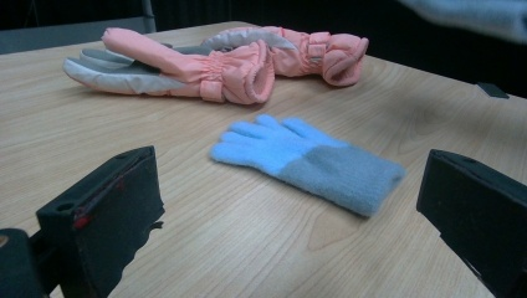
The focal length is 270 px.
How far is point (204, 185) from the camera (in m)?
0.182
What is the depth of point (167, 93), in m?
0.277
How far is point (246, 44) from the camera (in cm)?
32.0
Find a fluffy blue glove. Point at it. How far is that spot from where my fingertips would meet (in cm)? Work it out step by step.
Where the fingertips would meet: pixel (286, 167), depth ≈ 11.4 cm
Fluffy blue glove: pixel (284, 148), depth ≈ 20.1 cm
Ahead = object depth - fingertip depth = 20.1 - 11.4 = 8.7 cm
Right of the fingertips ≈ 0.6 cm
Down from the fingertips ≈ -0.8 cm
Distance = √(ahead² + right² + down²) = √(8.7² + 0.6² + (-0.8)²) = 8.8 cm
